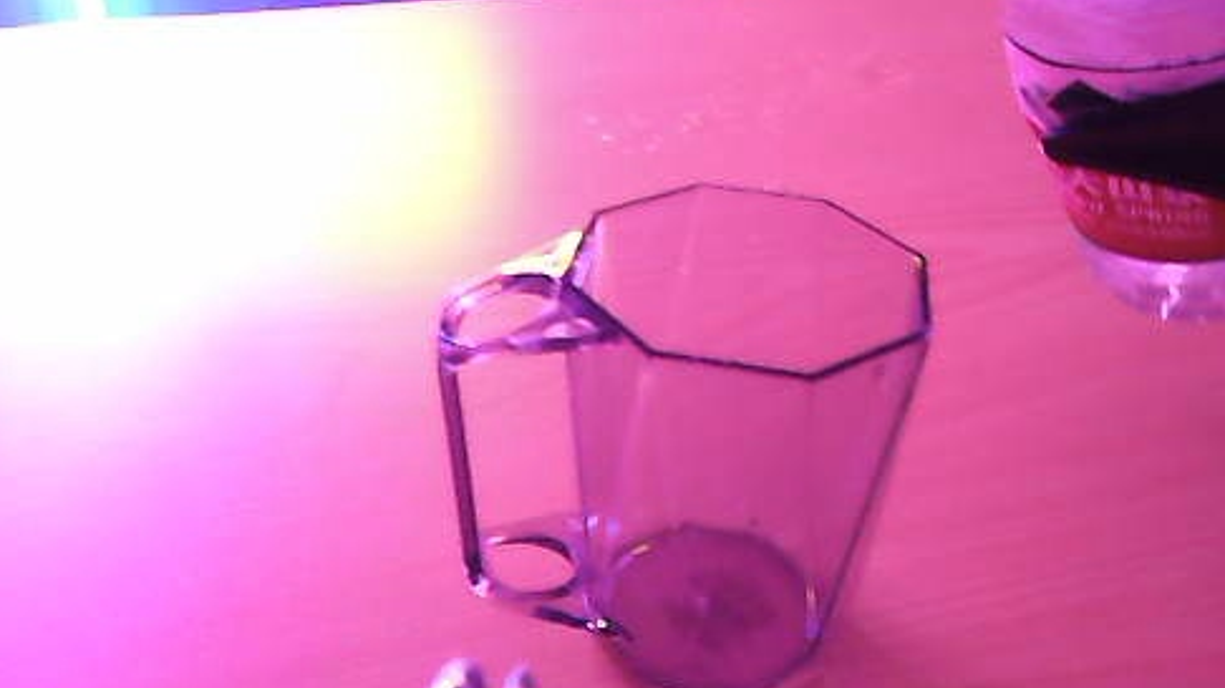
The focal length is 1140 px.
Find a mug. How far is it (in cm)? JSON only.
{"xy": [737, 331], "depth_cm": 29.2}
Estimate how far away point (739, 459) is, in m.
0.23
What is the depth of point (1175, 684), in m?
0.28
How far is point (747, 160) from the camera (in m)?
0.54
